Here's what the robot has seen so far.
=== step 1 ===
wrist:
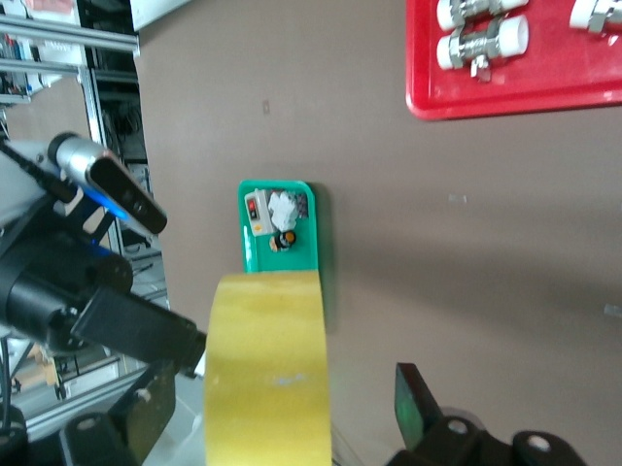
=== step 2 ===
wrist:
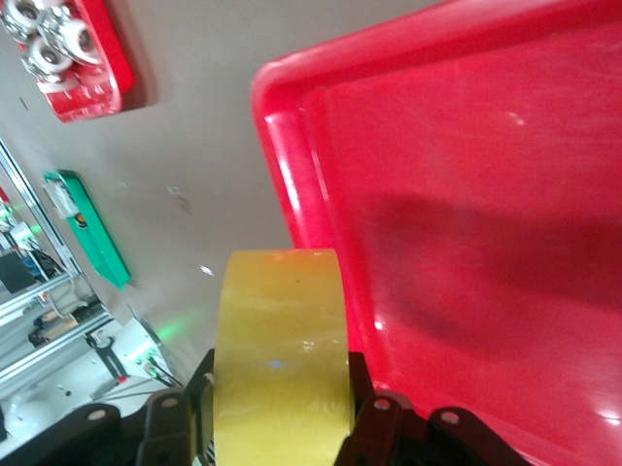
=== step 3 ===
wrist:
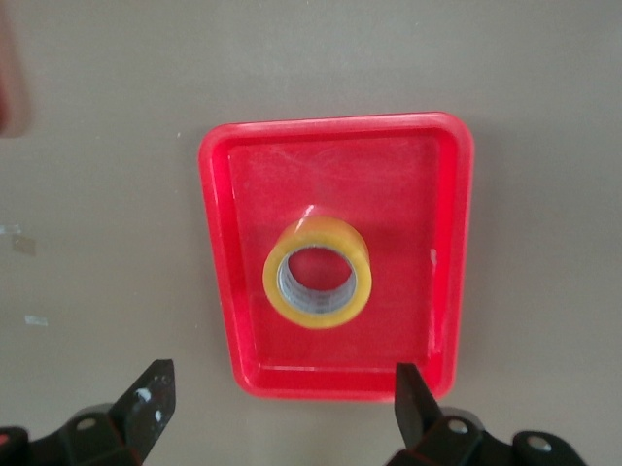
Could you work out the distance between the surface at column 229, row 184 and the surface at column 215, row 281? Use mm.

126 mm.

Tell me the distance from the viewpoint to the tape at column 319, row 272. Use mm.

443 mm.

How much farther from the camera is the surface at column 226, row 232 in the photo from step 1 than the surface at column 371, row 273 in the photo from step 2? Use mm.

763 mm.

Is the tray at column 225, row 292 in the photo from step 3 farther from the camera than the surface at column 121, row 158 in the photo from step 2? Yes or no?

No.

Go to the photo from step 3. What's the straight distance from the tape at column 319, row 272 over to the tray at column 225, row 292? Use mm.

111 mm.

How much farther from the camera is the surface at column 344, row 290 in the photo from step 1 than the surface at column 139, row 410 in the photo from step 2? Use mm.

662 mm.

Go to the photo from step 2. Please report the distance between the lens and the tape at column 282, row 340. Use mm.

147 mm.

